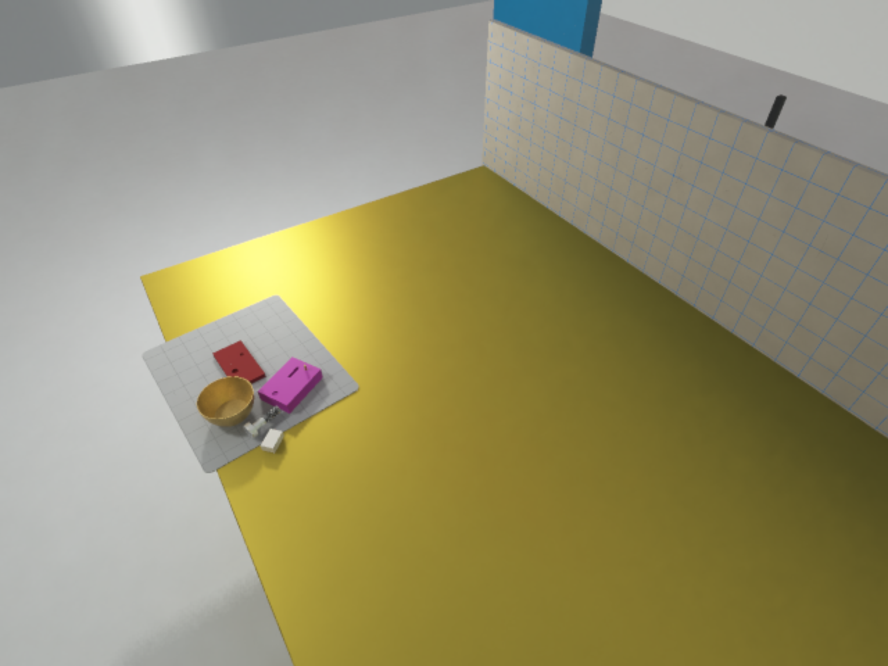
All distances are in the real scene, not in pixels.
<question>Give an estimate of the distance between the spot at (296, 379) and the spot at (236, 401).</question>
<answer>12.1 centimeters</answer>
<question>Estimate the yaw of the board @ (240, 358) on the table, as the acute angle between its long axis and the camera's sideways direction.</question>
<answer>52°</answer>
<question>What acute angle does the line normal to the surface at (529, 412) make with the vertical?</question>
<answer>0°</answer>
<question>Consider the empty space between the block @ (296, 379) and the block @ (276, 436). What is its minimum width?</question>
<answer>4.9 centimeters</answer>
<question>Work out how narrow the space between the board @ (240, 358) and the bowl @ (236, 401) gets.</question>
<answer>1.5 centimeters</answer>
